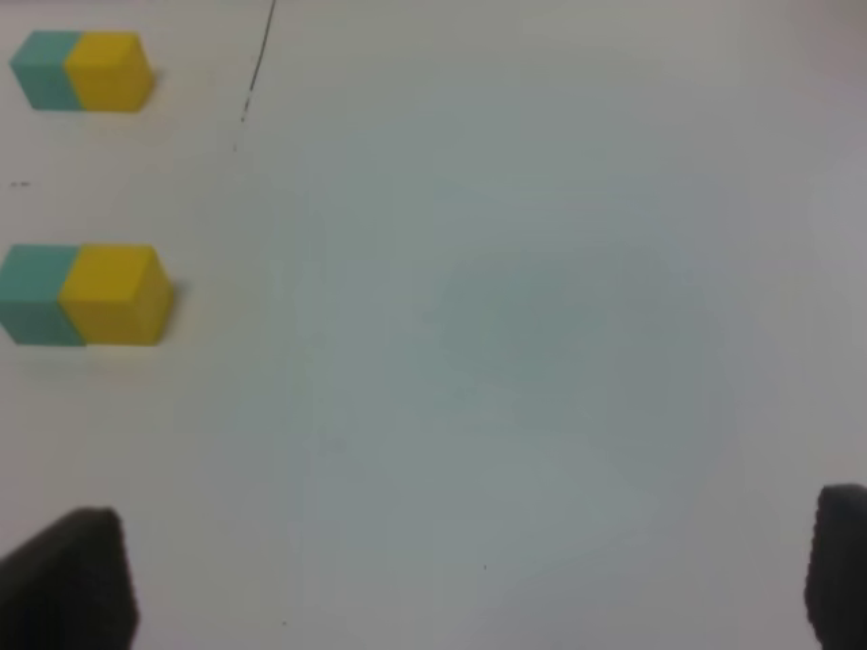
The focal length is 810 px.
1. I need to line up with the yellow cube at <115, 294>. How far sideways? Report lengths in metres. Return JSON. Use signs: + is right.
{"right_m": -0.167}
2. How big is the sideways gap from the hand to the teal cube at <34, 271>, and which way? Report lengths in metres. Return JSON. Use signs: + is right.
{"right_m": -0.215}
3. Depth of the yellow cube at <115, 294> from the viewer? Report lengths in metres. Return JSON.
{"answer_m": 0.427}
